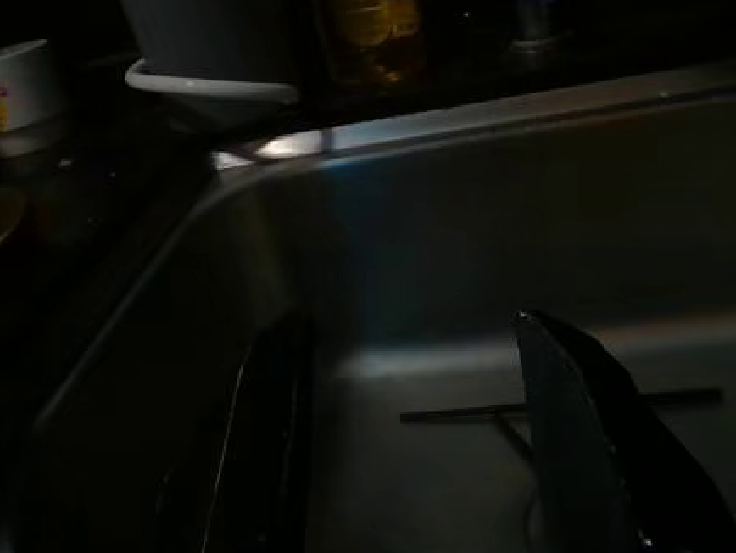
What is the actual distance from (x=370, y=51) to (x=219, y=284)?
216 mm

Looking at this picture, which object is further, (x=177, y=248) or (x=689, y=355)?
(x=689, y=355)

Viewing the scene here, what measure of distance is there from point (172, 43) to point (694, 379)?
0.435m

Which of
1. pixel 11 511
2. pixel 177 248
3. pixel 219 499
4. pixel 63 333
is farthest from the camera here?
pixel 177 248

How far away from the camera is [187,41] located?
0.465 m

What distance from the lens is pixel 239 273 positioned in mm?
476

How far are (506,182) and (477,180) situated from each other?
2.0 cm

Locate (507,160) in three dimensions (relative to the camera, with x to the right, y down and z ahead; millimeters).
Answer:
(96, -81, 469)

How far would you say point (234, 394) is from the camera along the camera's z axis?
89 millimetres

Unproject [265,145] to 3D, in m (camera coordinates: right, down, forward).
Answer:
(-0.077, -0.098, 0.502)

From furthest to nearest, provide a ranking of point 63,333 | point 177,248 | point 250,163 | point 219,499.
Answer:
point 250,163 > point 177,248 > point 63,333 > point 219,499

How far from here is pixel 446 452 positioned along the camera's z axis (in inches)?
19.33

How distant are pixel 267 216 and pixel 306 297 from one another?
2.82 inches

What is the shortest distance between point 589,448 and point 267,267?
0.421 metres

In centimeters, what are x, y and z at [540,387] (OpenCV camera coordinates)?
(2.5, 1.6, 10.2)

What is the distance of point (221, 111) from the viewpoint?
483 millimetres

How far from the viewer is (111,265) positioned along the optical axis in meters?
0.381

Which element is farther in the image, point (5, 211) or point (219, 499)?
point (5, 211)

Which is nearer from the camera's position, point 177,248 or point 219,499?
point 219,499

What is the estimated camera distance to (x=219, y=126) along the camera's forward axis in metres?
0.495

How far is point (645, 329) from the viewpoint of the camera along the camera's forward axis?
1.685 ft

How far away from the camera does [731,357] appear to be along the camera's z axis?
1.603 feet

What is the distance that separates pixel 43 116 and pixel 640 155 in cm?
46.7
